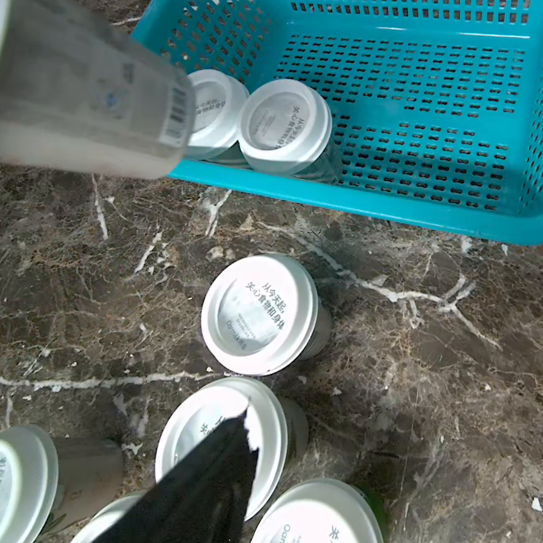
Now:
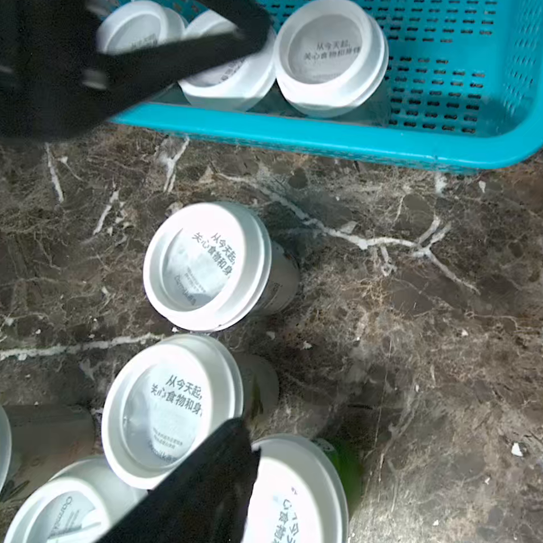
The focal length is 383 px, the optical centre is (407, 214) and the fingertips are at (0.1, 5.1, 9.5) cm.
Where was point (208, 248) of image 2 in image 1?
[259, 297]
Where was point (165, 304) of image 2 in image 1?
[221, 348]
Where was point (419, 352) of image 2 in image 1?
[445, 403]
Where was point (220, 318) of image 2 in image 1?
[270, 364]
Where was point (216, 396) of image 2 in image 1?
[266, 440]
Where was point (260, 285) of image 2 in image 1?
[307, 335]
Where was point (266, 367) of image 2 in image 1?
[298, 411]
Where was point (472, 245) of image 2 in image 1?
[495, 304]
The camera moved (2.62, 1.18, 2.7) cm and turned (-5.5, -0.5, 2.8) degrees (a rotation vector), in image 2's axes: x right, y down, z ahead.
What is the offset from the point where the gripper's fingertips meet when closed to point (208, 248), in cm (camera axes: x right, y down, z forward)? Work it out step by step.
In image 1: (259, 297)
Lens distortion: small
Corrected for the turn = (259, 297) rotated by (5.5, 0.5, -2.8) degrees = (269, 266)
Disparity in x = 269 - 208 = 61 px
Pixels from centre = 269 - 407 = -138 px
Depth = (focal length · move right - pixels from centre · move ahead) / disparity = (383 · 2.62 - (-138) · 2.7) / 61 = (1003.46 - (-372.6)) / 61 = 1376.06 / 61 = 22.6 cm
Right of the camera = (x - centre x) · depth / focal length = (208 - 407) · 22.6 / 383 = -11.7 cm
Down from the camera = (y - centre y) · depth / focal length = (248 - 214) · 22.6 / 383 = 2.0 cm
From the fingertips = (right, down, depth) - fingertips = (-11.7, 2.0, 22.6) - (0.1, 5.1, 9.5) = (-11.8, -3.1, 13.1) cm
Between the fingers? no
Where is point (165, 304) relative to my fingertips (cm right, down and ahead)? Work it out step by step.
In image 1: (221, 348)
Lens distortion: small
Corrected for the turn = (221, 348) rotated by (5.5, 0.5, -2.8) degrees = (236, 316)
Disparity in x = 236 - 165 = 71 px
Pixels from centre = 236 - 407 = -171 px
Depth = (focal length · move right - pixels from centre · move ahead) / disparity = (383 · 2.62 - (-171) · 2.7) / 71 = (1003.46 - (-461.7)) / 71 = 1465.16 / 71 = 20.6 cm
Right of the camera ≈ -13.1 cm
Down from the camera ≈ 4.5 cm
From the fingertips = (right, down, depth) - fingertips = (-13.1, 4.5, 20.6) - (0.1, 5.1, 9.5) = (-13.2, -0.6, 11.1) cm
Between the fingers? no
